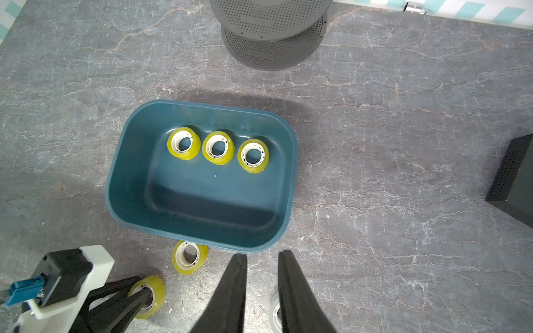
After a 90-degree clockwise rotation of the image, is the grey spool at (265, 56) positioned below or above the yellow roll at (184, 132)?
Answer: below
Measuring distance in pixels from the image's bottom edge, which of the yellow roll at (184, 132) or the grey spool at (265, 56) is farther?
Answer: the grey spool
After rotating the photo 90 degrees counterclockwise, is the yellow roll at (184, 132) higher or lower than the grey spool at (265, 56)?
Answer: lower
